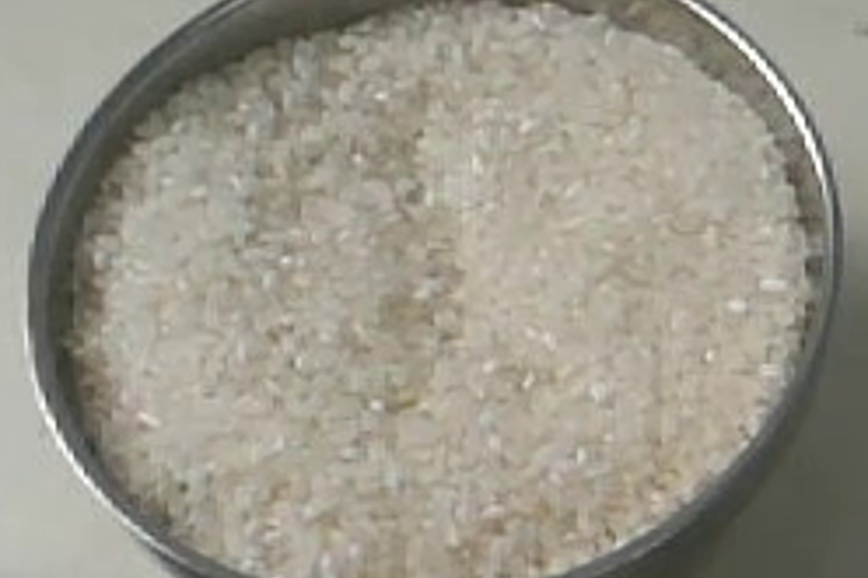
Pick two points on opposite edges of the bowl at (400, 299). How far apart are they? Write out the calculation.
Actual span ≈ 13.4 cm
Opposite edges: (29, 299), (834, 299)
Apparent span = 834 − 29 = 805 px
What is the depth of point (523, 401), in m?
0.285
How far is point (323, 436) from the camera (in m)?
0.280
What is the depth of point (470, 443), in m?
0.280
